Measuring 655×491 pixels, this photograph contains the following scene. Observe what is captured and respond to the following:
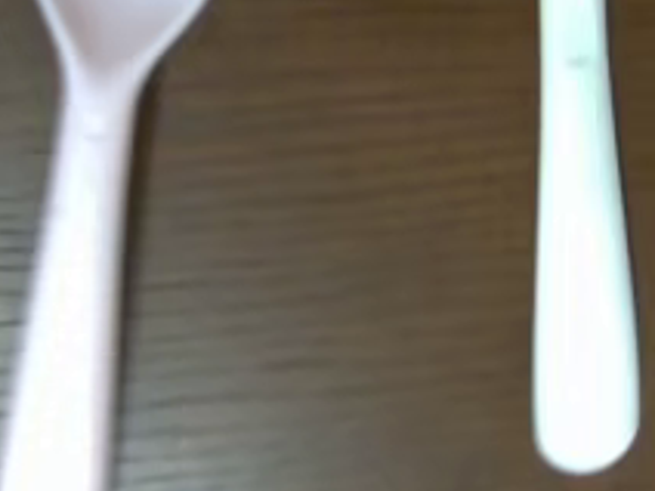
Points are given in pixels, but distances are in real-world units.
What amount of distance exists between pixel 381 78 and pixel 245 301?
0.051 metres

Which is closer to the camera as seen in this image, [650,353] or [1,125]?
[1,125]

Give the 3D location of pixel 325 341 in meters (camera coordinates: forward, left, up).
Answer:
(0.201, 0.000, -0.019)

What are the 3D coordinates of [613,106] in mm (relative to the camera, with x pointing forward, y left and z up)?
(188, -55, 27)

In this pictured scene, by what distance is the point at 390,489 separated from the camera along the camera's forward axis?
21.3 centimetres

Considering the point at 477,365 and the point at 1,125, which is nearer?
the point at 1,125

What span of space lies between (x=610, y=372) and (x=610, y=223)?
0.032m

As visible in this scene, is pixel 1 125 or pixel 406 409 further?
pixel 406 409

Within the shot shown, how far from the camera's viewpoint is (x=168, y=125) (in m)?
0.186

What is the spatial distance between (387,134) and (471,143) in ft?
0.053

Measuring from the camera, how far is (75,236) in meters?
0.191

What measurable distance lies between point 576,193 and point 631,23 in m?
0.034

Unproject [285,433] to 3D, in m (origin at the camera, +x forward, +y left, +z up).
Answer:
(0.208, 0.008, -0.038)

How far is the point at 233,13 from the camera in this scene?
0.589 ft

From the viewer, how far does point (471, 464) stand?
0.212 meters

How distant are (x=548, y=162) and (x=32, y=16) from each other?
3.87 inches

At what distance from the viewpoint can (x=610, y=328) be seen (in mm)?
202

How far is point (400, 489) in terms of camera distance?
21.4 cm

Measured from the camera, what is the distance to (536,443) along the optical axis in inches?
8.32

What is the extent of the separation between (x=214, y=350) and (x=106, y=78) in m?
0.057

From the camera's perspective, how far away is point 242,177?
19.0 cm
